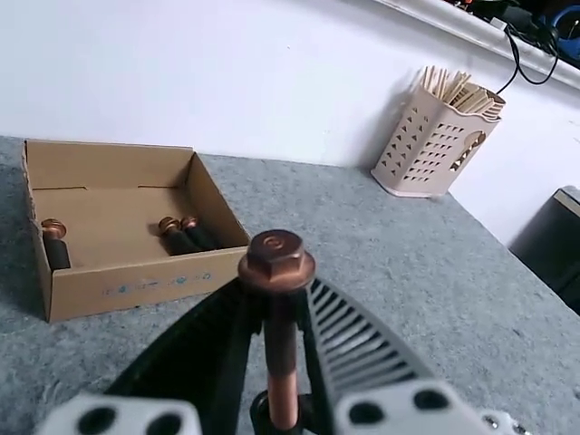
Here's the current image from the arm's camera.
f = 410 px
The estimated distance from the perforated cream holder at (439, 140) to pixel (168, 202) is 39 cm.
The vector from pixel (180, 77) to pixel (503, 166) has a length of 68 cm.
In this photo, of pixel (53, 263) and pixel (220, 37), the more distant one is pixel (220, 37).
The depth of pixel (77, 286) is 26 cm.
Of the perforated cream holder at (439, 140) and pixel (168, 202), the camera is closer to pixel (168, 202).
For pixel (180, 77) versus pixel (503, 166), the deeper object is pixel (503, 166).
In this image, the depth of pixel (380, 403) is roughly 7 cm.
